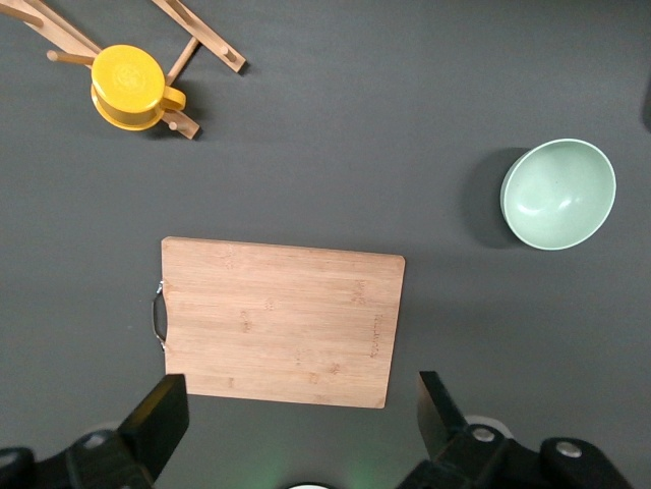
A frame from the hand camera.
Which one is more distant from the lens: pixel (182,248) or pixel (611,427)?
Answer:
pixel (611,427)
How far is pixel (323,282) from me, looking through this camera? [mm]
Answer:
542
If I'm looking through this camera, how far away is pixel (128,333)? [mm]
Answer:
575
